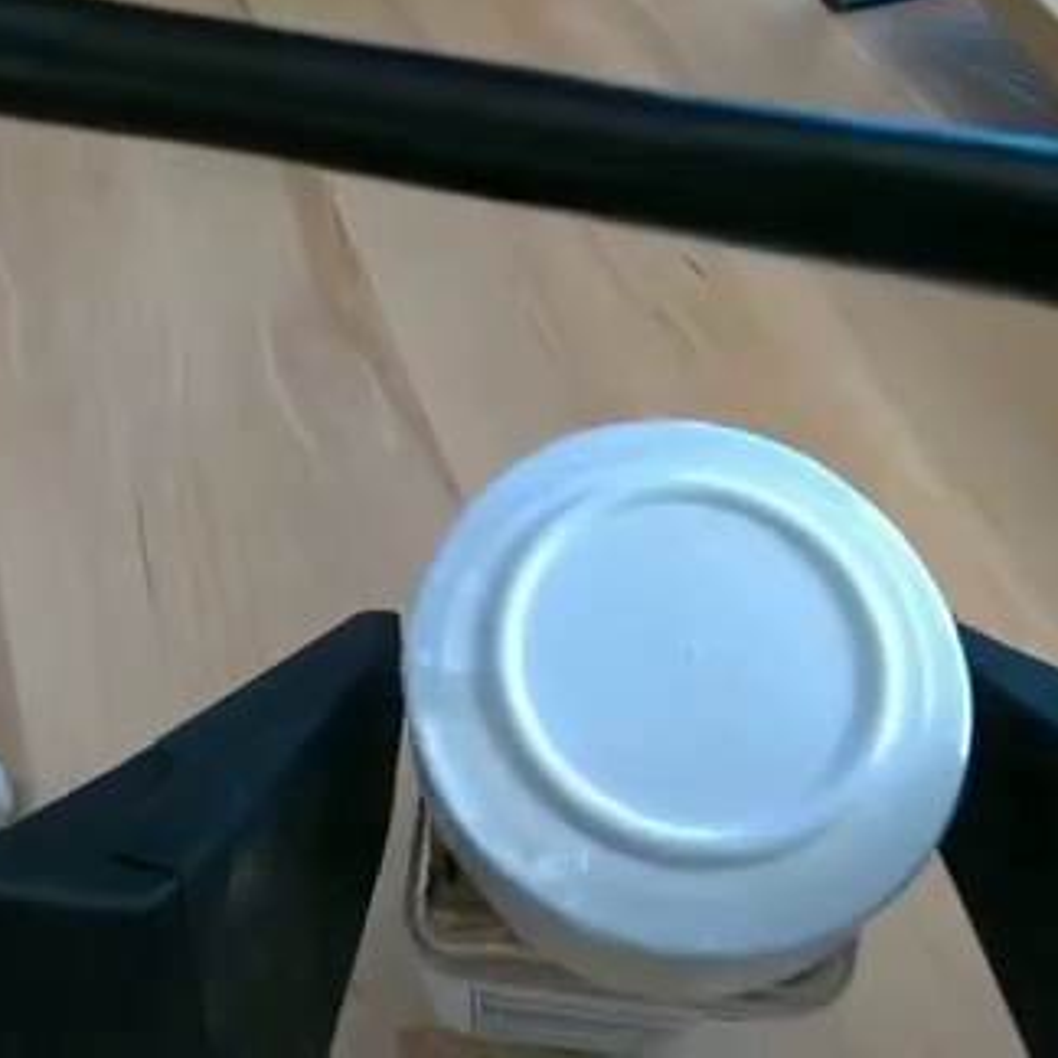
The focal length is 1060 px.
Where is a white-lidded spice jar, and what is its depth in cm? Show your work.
Position in the image: (687, 700)
Endpoints: (478, 502), (882, 906)
Apparent size = √((882 − 478)² + (906 − 502)²) = 571 px
Actual size ≈ 4.4 cm
Depth = focal length × actual size / apparent size = 1060 × 4.4 / 571 = 8.2 cm
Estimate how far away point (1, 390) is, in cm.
22.0
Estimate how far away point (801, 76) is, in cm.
29.3
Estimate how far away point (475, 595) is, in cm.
8.5
